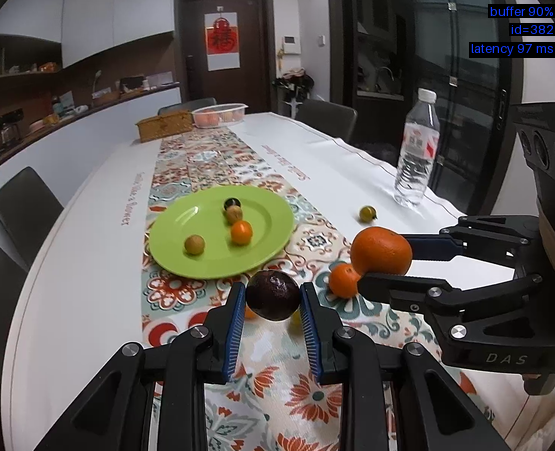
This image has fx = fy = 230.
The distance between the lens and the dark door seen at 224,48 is 1811 mm.
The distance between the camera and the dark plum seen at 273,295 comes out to 109 mm.
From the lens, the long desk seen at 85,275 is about 266 mm away.
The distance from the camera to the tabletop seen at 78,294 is 236 mm.
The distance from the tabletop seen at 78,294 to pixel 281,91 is 2401 mm.
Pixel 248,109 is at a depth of 2300 mm.
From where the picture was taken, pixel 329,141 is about 700 mm away.
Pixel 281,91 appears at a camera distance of 2100 mm.
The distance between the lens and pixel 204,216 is 371 mm.
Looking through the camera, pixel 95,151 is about 1461 mm away.
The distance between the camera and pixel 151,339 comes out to 201 mm.
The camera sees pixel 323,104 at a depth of 829 mm.
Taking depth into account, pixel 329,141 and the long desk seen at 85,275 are 725 mm apart.
